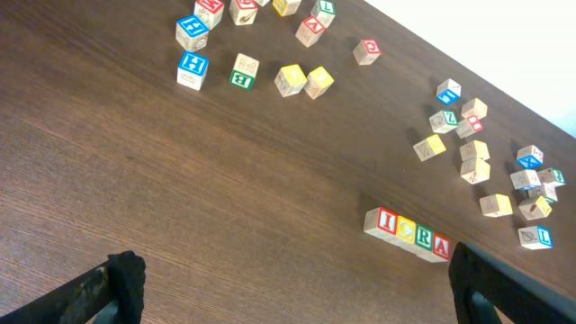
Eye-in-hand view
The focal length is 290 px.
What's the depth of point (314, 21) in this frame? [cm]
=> 46.3 cm
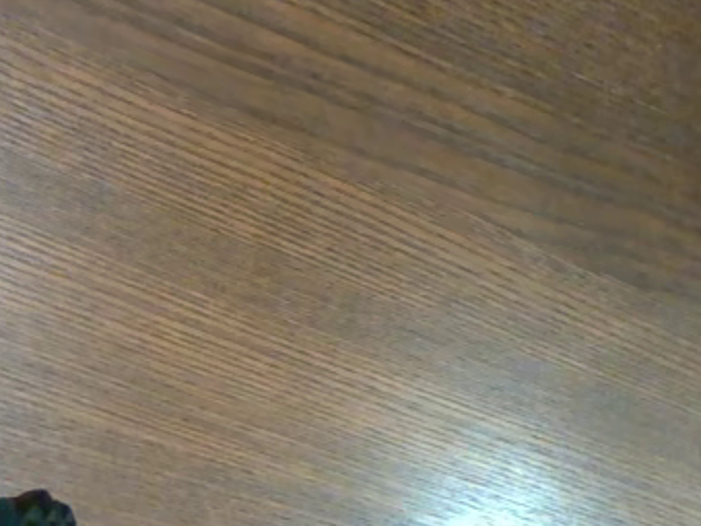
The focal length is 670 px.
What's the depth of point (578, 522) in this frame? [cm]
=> 22.2 cm
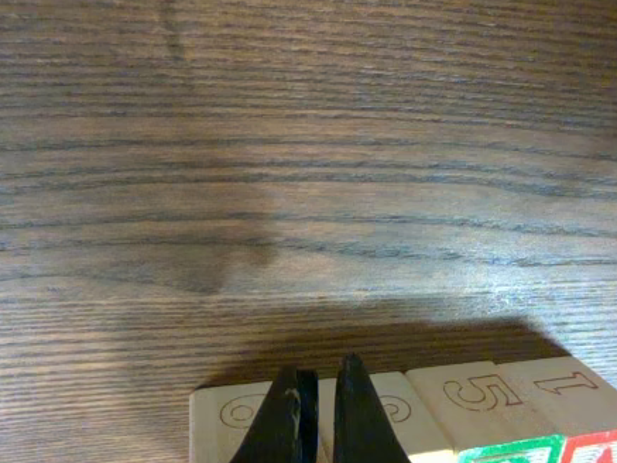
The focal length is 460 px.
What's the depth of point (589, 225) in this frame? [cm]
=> 13.3 cm
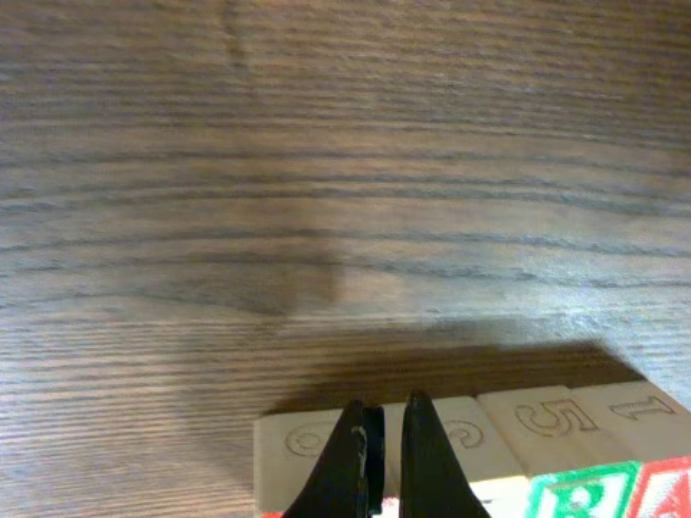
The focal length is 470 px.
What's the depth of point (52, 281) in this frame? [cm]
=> 10.2 cm
